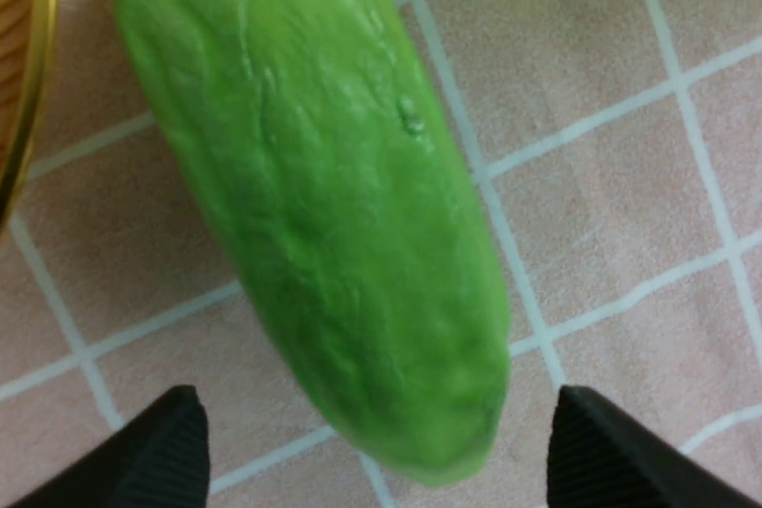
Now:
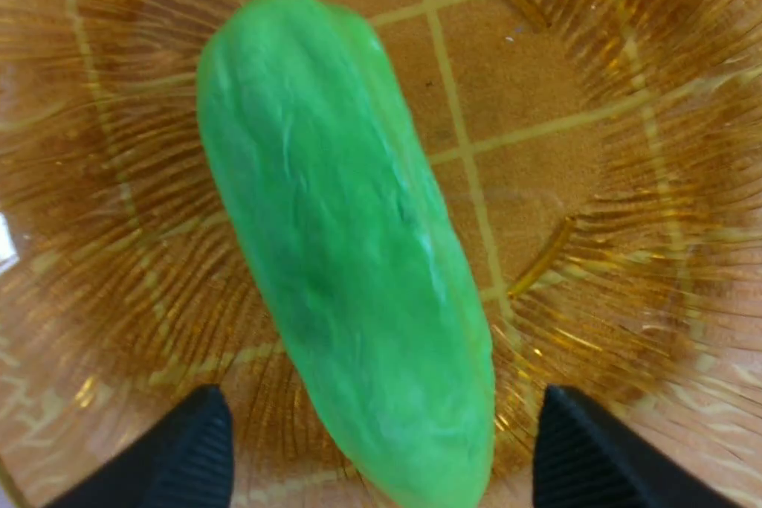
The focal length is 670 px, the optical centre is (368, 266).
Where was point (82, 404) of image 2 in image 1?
out of view
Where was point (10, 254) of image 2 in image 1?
out of view
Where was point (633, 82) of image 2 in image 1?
out of view
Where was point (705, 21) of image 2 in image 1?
out of view
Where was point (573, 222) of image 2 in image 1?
out of view
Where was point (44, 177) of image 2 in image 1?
out of view
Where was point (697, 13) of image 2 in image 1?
out of view
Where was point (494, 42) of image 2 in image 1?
out of view
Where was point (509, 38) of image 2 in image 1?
out of view
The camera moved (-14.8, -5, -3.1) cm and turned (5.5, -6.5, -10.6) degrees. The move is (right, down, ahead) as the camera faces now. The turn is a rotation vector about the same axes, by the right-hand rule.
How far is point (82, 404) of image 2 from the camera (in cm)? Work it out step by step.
Same point in image 1: out of view, so can't triangulate
Depth by eye ~ 19.6 cm
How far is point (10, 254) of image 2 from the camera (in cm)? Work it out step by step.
Same point in image 1: out of view, so can't triangulate
Depth by eye ~ 19.0 cm
